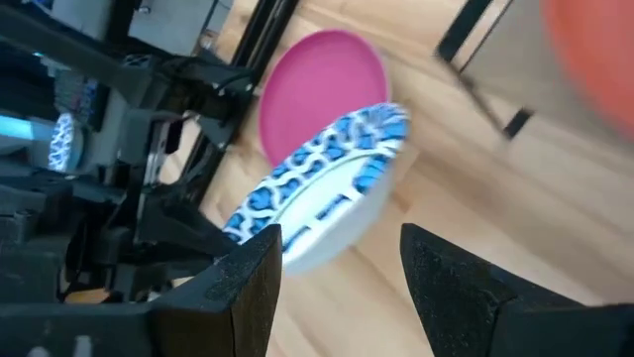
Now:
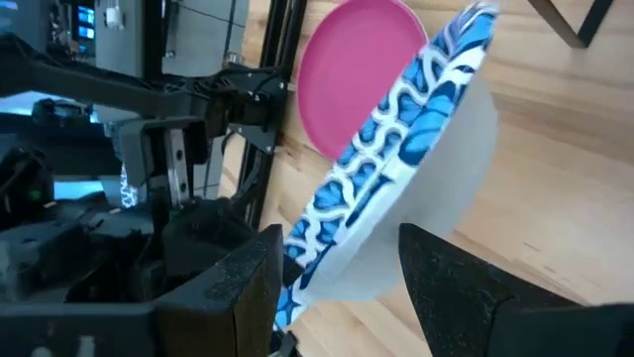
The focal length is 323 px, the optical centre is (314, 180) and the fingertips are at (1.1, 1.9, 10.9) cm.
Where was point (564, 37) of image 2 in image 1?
[493, 126]
